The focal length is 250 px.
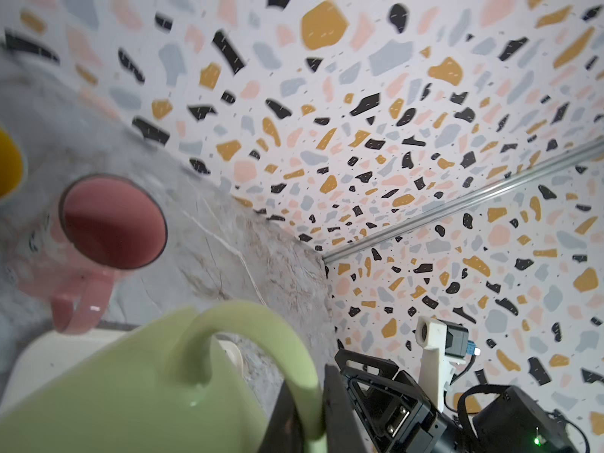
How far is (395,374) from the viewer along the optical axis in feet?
1.01

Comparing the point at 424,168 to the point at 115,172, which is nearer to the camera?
the point at 115,172

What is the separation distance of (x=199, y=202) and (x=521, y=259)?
84.1 centimetres

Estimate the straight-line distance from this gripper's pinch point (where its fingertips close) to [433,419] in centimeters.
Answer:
22.3

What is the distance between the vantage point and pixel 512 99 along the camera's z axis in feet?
1.68

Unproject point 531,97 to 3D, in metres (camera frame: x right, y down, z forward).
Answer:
(0.477, -0.250, 0.510)

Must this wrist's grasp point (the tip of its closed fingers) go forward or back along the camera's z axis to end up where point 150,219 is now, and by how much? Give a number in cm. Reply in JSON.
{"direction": "forward", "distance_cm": 19.0}

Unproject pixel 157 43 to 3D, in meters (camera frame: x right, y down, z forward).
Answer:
(-0.193, -0.229, 0.364)

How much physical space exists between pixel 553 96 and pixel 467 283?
1.522 ft

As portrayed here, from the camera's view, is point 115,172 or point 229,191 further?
point 229,191

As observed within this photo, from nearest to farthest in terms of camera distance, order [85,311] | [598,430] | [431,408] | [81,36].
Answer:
1. [85,311]
2. [431,408]
3. [81,36]
4. [598,430]

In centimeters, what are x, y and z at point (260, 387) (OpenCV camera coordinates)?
(-7.5, 27.7, 46.0)

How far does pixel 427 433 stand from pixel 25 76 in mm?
594

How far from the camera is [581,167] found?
2.178ft

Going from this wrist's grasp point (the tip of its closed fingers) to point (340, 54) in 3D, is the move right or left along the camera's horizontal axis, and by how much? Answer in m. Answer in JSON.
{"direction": "right", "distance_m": 0.056}

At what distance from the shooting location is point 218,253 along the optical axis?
49.5 centimetres

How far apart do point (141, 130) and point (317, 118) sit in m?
0.31

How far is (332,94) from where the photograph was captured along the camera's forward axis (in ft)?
1.49

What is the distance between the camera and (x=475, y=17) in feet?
1.25

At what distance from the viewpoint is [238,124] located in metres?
0.48

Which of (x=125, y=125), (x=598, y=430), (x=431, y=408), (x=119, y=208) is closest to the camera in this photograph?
(x=431, y=408)

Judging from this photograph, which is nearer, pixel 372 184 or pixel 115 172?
pixel 115 172

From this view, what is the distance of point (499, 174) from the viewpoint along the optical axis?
0.71 m

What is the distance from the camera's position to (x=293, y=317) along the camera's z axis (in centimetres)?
62.8

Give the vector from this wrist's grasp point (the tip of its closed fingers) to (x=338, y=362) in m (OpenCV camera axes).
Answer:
(0.041, 0.104, 0.217)

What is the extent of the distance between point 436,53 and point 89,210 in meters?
0.52

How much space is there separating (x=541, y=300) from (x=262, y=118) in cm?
80.8
